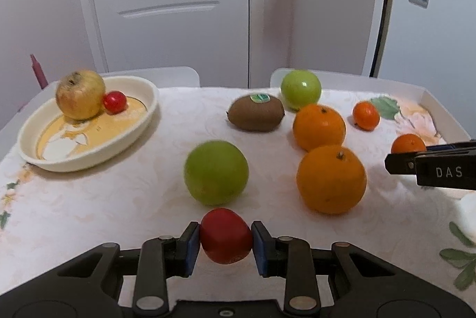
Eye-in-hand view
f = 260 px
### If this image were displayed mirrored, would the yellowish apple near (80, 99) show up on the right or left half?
right

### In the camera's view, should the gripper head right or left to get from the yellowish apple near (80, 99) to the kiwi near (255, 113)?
right

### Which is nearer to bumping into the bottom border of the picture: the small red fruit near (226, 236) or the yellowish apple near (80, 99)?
the small red fruit

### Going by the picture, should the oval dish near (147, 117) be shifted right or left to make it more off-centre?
left

